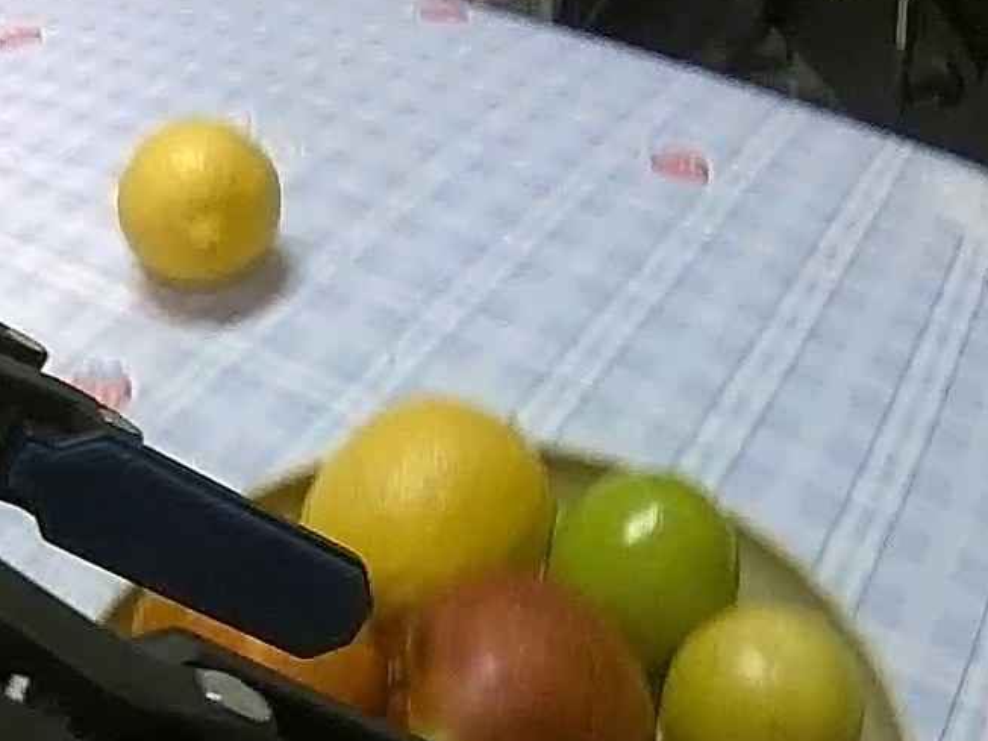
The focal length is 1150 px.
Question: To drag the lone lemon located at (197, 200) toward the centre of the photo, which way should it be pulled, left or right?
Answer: Right.

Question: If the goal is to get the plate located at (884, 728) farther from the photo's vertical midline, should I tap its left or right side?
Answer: Left.

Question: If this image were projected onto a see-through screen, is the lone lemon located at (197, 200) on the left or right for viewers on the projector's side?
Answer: Left.

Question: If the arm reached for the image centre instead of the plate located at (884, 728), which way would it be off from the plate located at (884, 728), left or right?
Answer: Left.

